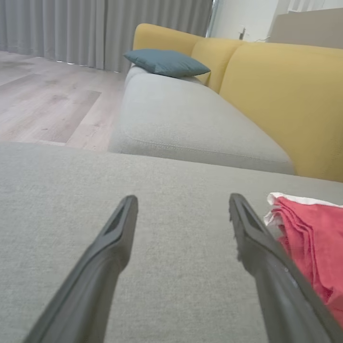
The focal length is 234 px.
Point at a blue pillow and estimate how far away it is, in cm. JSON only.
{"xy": [165, 62], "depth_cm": 154.9}
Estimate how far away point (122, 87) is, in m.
2.544
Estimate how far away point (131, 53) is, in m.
1.712
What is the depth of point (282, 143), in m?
0.848
